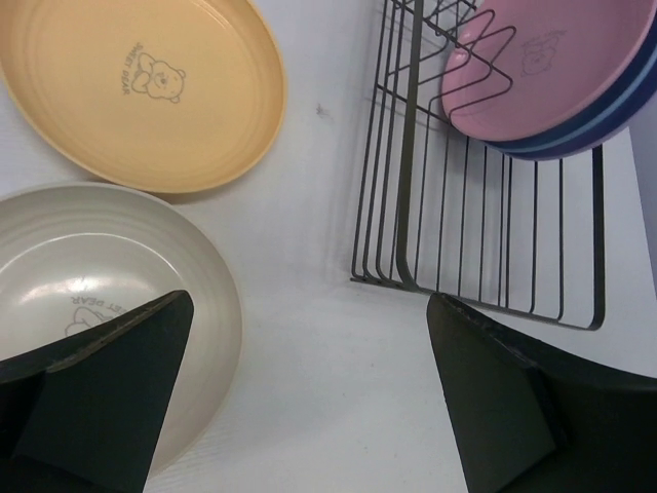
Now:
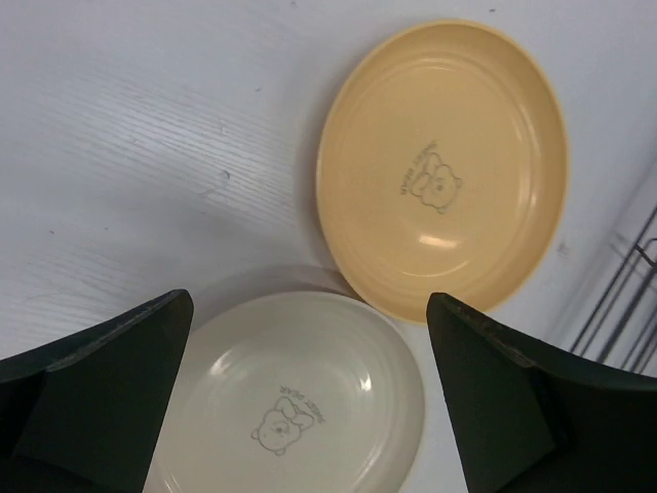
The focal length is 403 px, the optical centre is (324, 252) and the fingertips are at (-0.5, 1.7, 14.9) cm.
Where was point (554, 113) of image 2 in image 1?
out of view
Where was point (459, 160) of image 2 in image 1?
[173, 55]
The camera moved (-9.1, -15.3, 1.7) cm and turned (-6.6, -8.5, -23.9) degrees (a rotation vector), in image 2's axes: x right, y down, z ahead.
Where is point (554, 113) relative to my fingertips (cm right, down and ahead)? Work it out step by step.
In image 1: out of view, so can't triangulate
Estimated depth: about 28.8 cm
Right of the camera: about 16.7 cm
Down from the camera: about -10.1 cm
Offset = (right, down, depth) - fingertips = (16.7, -10.1, 28.8) - (-0.5, 1.7, 14.9) = (17.2, -11.8, 13.9) cm
Is that point where the fingertips would close? no
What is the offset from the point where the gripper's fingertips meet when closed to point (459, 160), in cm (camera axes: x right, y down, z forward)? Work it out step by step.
In image 1: (173, 55)
Lens distortion: small
Without the rotation = (173, 55) rotated by (6.6, 8.5, 23.9) degrees = (333, -33)
Parallax in y = -33 - 160 = -193 px
Pixels from centre = -33 - 252 = -285 px
Depth = (focal length * move down - pixels from centre * move ahead) / parallax = (403 * (-15.3) - (-285) * 1.7) / (-193) = (-6165.9 - (-484.5)) / (-193) = -5681.4 / (-193) = 29.4 cm
Right of the camera = (x - centre x) * depth / focal length = (459 - 324) * 29.4 / 403 = 9.8 cm
Down from the camera = (y - centre y) * depth / focal length = (160 - 252) * 29.4 / 403 = -6.7 cm
Offset = (right, down, depth) - fingertips = (9.8, -6.7, 29.4) - (-0.5, 1.7, 14.9) = (10.3, -8.4, 14.5) cm
Is that point where the fingertips would close? no
